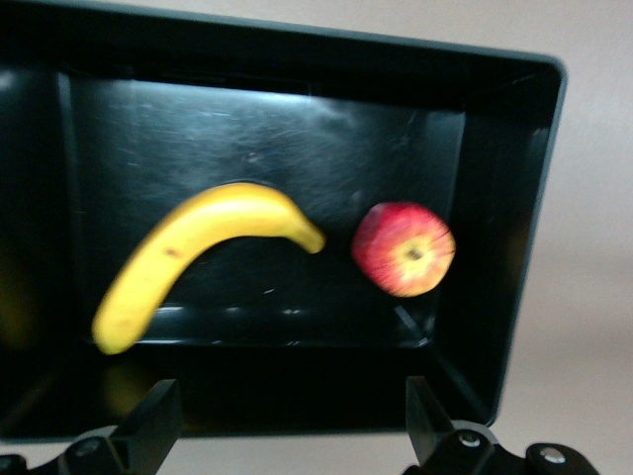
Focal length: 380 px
- Is the measured width of the red apple below 5 in?
- Yep
- The box @ (x=135, y=109) stays put; if you carried the red apple there, would you move it right or left across the image?
- Left
- For the red apple, the stationary target, which direction must the banana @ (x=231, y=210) be moved horizontally in the image?
- Right
- Considering only the image's vertical axis, to reach the box @ (x=135, y=109), which way does the banana need to move?
- Up
- The red apple won't move. To reach it, does the box @ (x=135, y=109) go up or down in the image?
- Down
